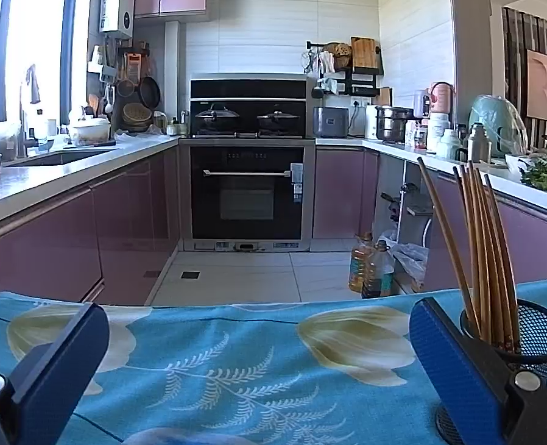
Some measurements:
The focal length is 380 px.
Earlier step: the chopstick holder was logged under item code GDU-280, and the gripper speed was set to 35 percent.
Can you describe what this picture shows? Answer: A kitchen with purple cabinets, a built-in oven and cluttered counters is seen past a table with a blue leaf-patterned cloth, with two dark gripper fingers at the lower edges.
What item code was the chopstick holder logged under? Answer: The chopstick holder was logged under item code GDU-280.
Now determine: the tablecloth near (231, 389) or pixel (158, 14), which is farther from the camera? Answer: Pixel (158, 14)
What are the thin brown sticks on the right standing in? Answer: The thin brown sticks are standing in a black mesh holder.
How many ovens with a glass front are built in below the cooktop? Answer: Just one.
